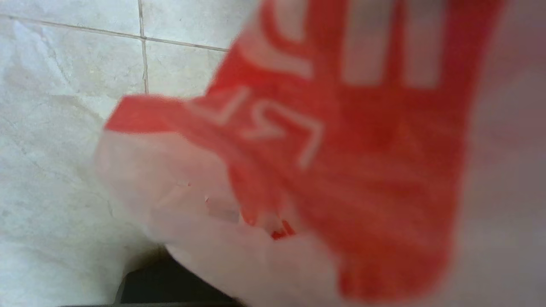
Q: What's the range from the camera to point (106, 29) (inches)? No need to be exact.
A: Roughly 11 in from the viewpoint.
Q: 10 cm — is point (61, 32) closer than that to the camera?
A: no
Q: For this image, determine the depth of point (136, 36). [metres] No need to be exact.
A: Its depth is about 0.28 m.
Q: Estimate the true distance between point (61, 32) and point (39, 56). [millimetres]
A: Looks like 38 mm.
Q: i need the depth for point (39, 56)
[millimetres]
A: The depth is 279 mm.
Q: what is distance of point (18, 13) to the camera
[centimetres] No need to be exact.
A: 25 cm from the camera.
